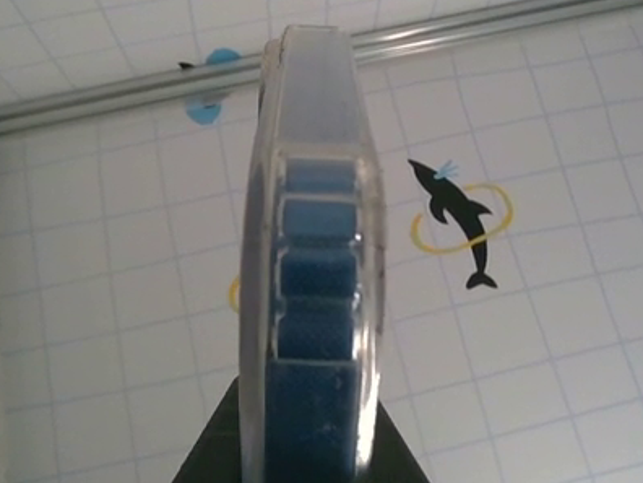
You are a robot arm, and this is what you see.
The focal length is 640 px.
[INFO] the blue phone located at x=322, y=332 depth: 5.7 centimetres
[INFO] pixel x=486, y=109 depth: 85.5 centimetres
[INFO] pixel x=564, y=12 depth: 86.4 centimetres
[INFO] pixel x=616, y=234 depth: 82.4 centimetres
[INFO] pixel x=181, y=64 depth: 81.2 centimetres
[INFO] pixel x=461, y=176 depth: 83.3 centimetres
